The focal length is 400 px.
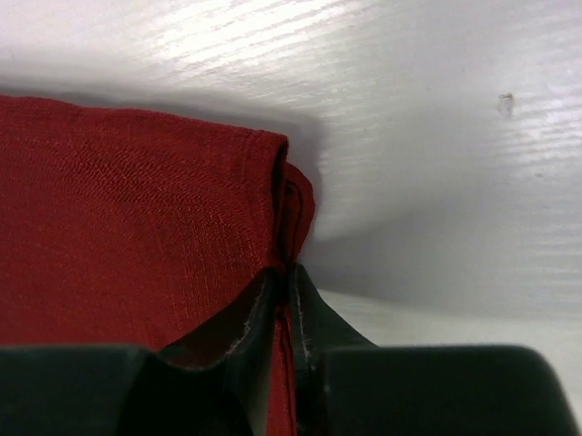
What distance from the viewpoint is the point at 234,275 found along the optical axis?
0.156 metres

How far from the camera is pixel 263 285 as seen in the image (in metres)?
0.122

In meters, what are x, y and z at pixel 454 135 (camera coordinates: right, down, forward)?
(0.045, -0.023, 0.108)

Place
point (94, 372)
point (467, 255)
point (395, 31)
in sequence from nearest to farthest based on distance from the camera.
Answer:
point (94, 372), point (395, 31), point (467, 255)

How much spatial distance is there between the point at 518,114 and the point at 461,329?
76mm

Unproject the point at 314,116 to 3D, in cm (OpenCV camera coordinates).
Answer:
(0.7, -3.0, 11.9)

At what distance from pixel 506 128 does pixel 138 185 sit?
0.121 meters

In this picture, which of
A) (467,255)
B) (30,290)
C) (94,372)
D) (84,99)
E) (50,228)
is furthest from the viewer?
(30,290)

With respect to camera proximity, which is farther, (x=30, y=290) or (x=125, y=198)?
(x=30, y=290)

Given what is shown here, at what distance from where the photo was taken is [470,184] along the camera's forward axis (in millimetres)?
113

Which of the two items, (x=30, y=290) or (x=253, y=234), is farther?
(x=30, y=290)

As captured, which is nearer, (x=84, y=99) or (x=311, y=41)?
(x=311, y=41)

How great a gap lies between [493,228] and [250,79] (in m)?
0.085

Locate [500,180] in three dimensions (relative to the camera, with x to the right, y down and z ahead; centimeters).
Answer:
(5.8, -1.1, 11.0)

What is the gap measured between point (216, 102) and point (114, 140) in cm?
4.2

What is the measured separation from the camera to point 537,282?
120mm

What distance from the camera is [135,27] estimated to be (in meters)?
0.125

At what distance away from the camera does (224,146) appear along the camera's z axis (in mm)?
128

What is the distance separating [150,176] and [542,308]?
0.139 metres

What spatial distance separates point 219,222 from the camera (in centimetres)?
14.4

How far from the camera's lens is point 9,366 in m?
0.033

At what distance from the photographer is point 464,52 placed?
0.322 ft
